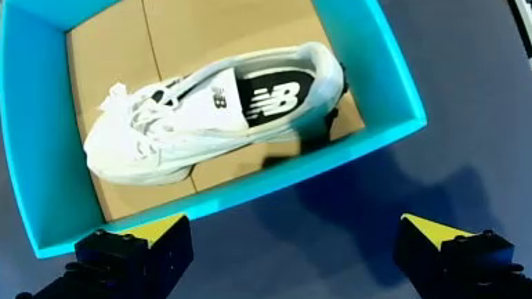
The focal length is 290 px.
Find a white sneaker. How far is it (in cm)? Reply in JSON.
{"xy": [148, 136], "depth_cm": 23.8}
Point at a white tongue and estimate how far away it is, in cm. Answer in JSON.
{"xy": [213, 105], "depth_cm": 23.0}
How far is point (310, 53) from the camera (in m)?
0.22
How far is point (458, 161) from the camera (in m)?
0.34
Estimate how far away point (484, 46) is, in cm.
35.7
